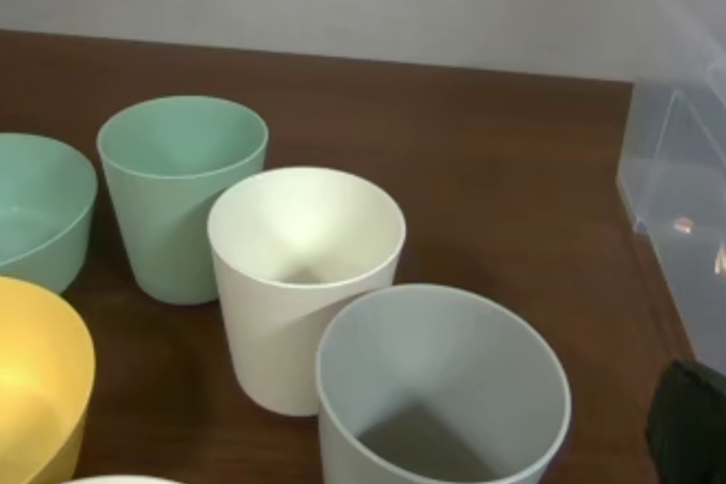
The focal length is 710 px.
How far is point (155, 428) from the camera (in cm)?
29.1
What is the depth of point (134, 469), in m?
0.274
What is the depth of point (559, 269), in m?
0.390
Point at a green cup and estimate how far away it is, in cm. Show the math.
Position in the image: (179, 147)
Edge pixels: (136, 278), (199, 97)
Span in pixels = √((199 − 136)² + (278 − 97)²) = 192 px
Real span ≈ 9.6 cm
Distance from the camera = focal length × real span ÷ span in pixels = 710 × 9.6 ÷ 192 = 35.5 cm
